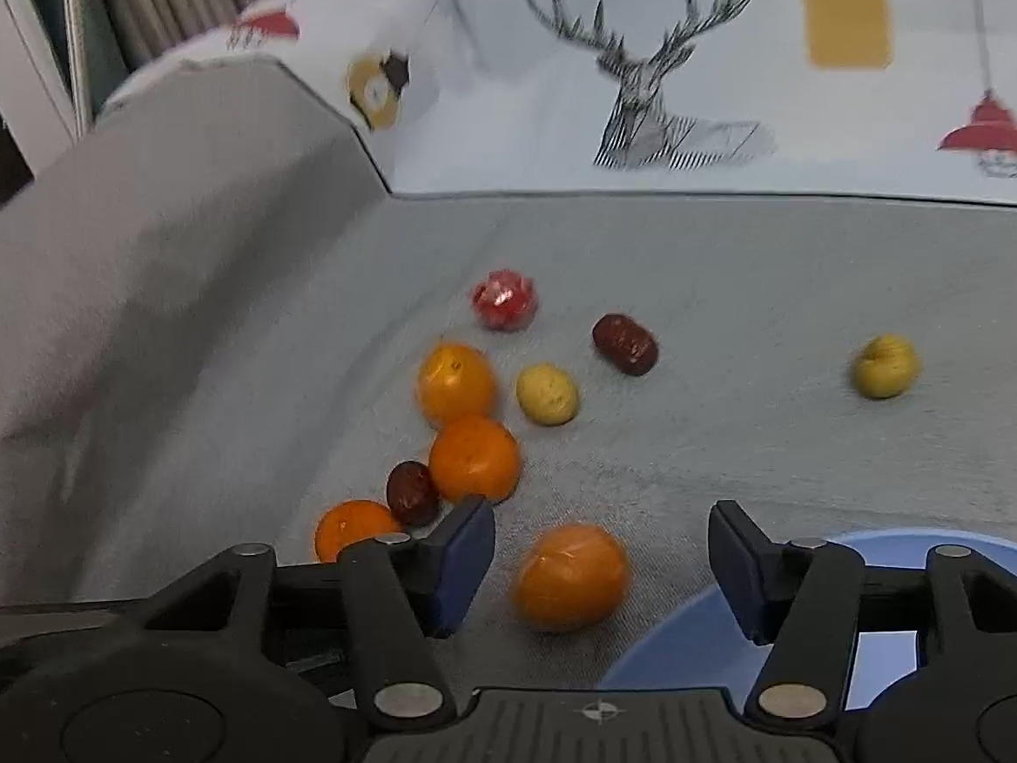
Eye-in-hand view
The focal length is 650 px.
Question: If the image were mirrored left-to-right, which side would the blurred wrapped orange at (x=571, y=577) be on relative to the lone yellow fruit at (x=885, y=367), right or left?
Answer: Right

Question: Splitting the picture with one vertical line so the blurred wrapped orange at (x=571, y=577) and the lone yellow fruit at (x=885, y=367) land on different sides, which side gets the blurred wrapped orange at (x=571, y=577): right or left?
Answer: Left

